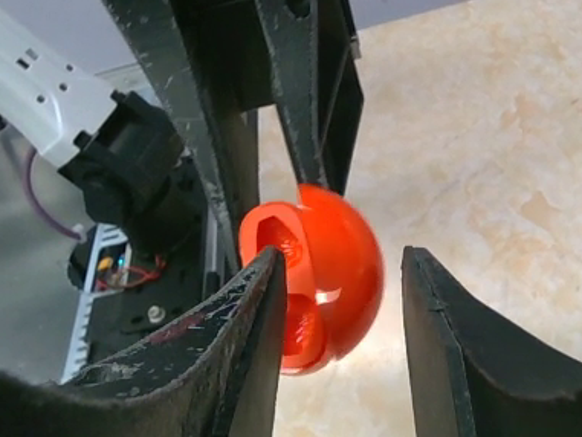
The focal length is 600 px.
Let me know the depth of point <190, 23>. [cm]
approx. 18.4 cm

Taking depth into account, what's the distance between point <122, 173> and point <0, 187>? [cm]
approx. 32.1 cm

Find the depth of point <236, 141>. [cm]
approx. 19.8 cm

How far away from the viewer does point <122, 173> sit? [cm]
approx. 46.8 cm

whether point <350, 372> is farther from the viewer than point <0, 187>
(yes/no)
no

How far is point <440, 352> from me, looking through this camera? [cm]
approx. 8.7 cm

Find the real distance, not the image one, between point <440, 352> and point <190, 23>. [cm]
approx. 13.5 cm

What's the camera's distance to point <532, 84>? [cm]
approx. 56.5 cm

